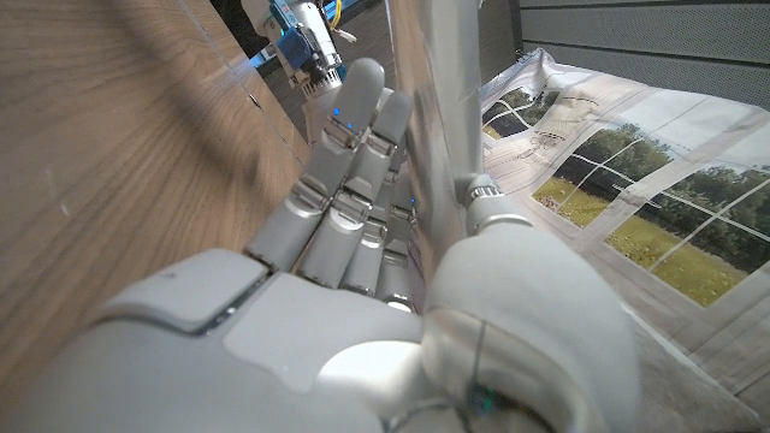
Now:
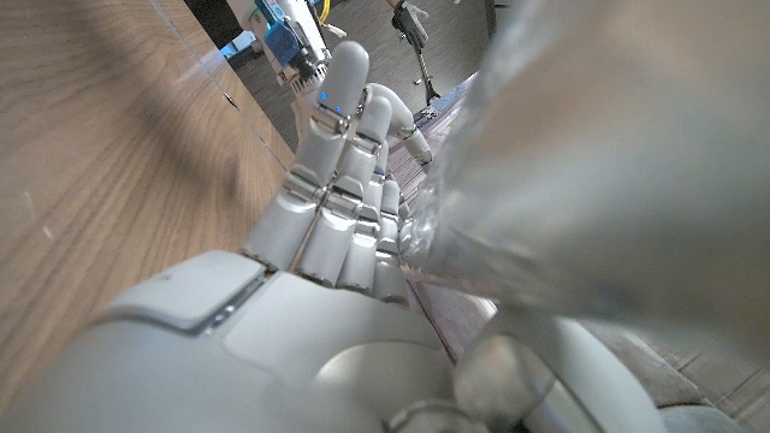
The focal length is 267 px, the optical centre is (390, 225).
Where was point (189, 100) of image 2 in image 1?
[215, 98]
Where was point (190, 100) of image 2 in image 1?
[216, 98]
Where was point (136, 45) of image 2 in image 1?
[167, 44]
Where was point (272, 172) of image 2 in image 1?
[292, 171]
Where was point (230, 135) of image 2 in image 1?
[253, 133]
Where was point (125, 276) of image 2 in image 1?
[139, 258]
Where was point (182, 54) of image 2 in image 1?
[210, 56]
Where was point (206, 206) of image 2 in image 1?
[225, 197]
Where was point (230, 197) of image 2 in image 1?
[249, 191]
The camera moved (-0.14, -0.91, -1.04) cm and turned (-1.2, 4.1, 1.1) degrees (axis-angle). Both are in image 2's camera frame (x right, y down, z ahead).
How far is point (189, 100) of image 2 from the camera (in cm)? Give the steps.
In image 1: (215, 98)
Lens distortion: small, but non-square pixels can throw off triangulation
Depth ~ 33.4 cm
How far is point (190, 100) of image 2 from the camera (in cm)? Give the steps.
In image 1: (216, 98)
Lens distortion: small, but non-square pixels can throw off triangulation
Depth ~ 33.7 cm
